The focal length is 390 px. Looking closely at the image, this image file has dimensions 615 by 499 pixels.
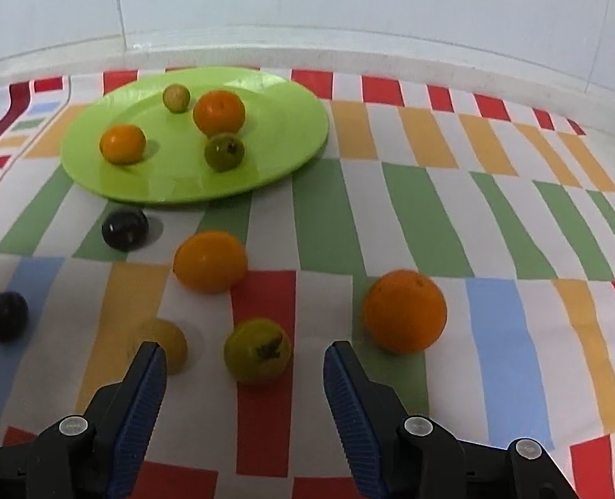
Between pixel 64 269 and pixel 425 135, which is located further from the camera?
pixel 425 135

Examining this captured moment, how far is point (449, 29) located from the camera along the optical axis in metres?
0.368

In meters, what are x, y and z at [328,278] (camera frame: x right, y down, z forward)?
(0.012, 0.016, 0.216)

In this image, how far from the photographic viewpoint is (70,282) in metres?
0.196

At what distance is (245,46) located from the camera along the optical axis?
1.207 feet

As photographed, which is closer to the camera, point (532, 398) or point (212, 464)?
point (212, 464)

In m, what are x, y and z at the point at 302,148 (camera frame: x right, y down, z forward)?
(-0.002, -0.072, 0.274)

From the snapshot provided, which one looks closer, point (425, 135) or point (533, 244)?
point (533, 244)

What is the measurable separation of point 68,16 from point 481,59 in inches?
18.57

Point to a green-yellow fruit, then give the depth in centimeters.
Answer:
(257,349), 15.7 centimeters

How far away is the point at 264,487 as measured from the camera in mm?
138

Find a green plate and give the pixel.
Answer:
(291, 124)

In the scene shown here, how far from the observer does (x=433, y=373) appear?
180 millimetres

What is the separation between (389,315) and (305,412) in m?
0.056

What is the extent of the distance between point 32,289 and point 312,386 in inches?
6.63

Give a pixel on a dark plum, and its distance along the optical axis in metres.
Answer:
[3,315], 0.153 metres

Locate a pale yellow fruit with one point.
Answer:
(169,341)

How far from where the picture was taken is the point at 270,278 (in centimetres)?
21.3

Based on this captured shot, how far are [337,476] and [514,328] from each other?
0.424 ft

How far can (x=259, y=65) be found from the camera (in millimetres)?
382

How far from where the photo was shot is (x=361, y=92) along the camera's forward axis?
1.259 ft
